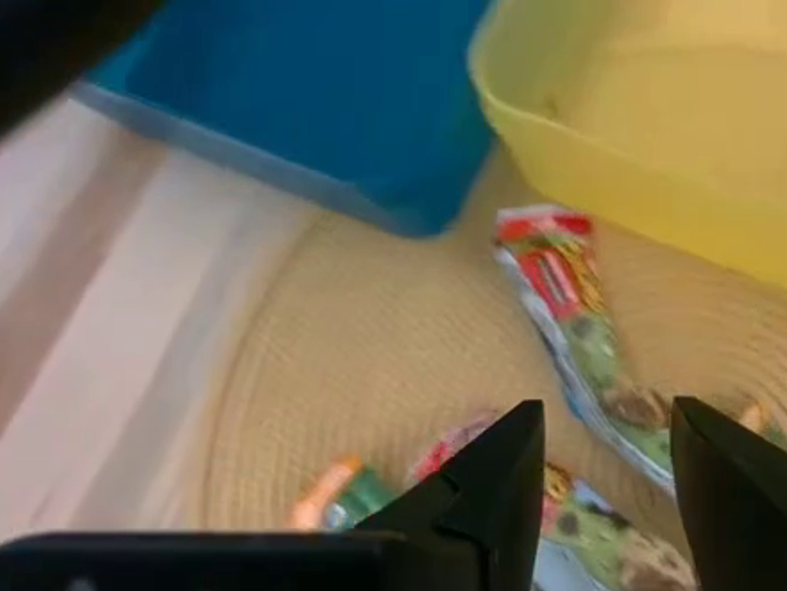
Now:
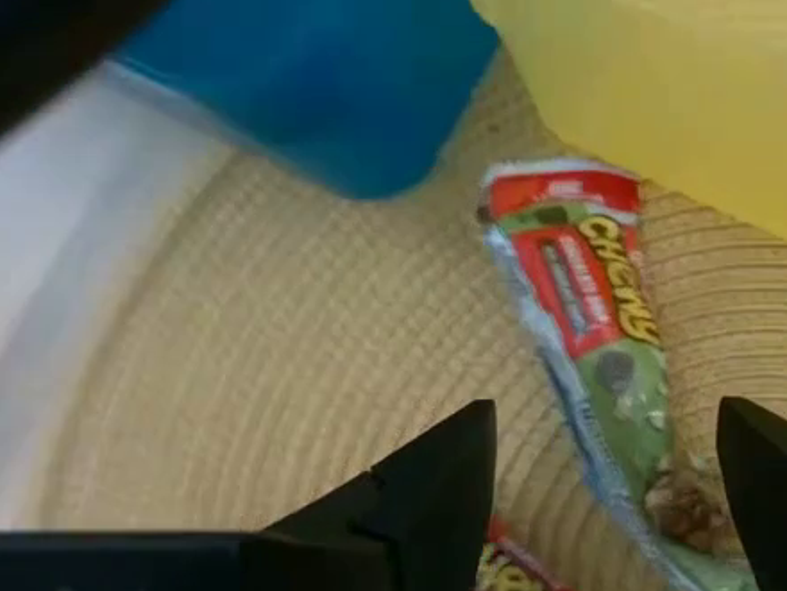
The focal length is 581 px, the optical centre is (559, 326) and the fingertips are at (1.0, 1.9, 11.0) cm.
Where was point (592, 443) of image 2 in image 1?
[568, 370]
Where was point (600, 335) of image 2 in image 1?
[573, 310]
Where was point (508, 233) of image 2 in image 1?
[514, 254]
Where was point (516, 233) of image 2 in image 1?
[518, 253]
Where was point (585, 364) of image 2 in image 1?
[565, 325]
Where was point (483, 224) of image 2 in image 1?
[498, 249]
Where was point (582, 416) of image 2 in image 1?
[562, 356]
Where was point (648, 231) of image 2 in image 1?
[597, 246]
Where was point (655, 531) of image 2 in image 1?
[608, 416]
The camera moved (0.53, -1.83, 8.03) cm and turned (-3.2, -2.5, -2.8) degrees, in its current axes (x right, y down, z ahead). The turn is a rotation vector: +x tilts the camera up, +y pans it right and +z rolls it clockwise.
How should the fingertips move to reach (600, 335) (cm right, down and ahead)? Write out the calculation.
In image 1: (573, 310)
Lens distortion: small
With the camera's turn undone = (573, 310) rotated by (3.2, 2.5, 2.8) degrees = (600, 279)
Parallax in y = 279 - 335 = -56 px
Pixels from centre = 279 - 326 = -47 px
Depth = (focal length * move down - pixels from centre * move ahead) / parallax = (581 * (-1.83) - (-47) * 8.03) / (-56) = (-1063.23 - (-377.41)) / (-56) = -685.82 / (-56) = 12.2 cm
Right of the camera = (x - centre x) * depth / focal length = (600 - 559) * 12.2 / 581 = 0.9 cm
Down from the camera = (y - centre y) * depth / focal length = (335 - 326) * 12.2 / 581 = 0.2 cm
From the fingertips = (right, down, depth) - fingertips = (0.9, 0.2, 12.2) - (1.0, 1.9, 11.0) = (-0.1, -1.7, 1.2) cm
Would the fingertips close on that exact spot? no
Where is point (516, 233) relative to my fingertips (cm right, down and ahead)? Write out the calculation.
In image 1: (518, 253)
Lens distortion: small
With the camera's turn undone = (518, 253) rotated by (3.2, 2.5, 2.8) degrees = (548, 219)
Parallax in x = 548 - 516 = 32 px
Pixels from centre = 548 - 559 = -11 px
Depth = (focal length * move right - pixels from centre * move ahead) / parallax = (581 * 0.53 - (-11) * 8.03) / 32 = (307.93 - (-88.33)) / 32 = 396.26 / 32 = 12.4 cm
Right of the camera = (x - centre x) * depth / focal length = (516 - 559) * 12.4 / 581 = -0.9 cm
Down from the camera = (y - centre y) * depth / focal length = (233 - 326) * 12.4 / 581 = -2.0 cm
From the fingertips = (right, down, depth) - fingertips = (-0.9, -2.0, 12.4) - (1.0, 1.9, 11.0) = (-1.9, -3.9, 1.4) cm
Would the fingertips close on that exact spot? no
